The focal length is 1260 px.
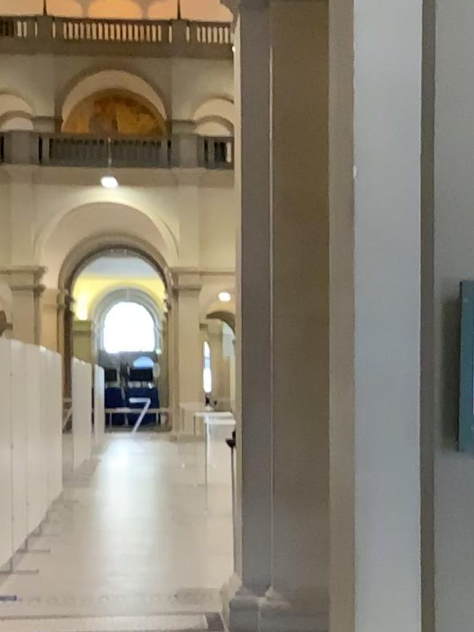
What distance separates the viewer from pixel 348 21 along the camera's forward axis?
3.44 meters

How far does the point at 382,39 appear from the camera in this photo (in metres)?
3.36

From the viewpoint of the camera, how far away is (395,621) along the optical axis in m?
3.26

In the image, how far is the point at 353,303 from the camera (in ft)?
11.0

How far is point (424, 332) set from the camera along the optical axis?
3.24 m
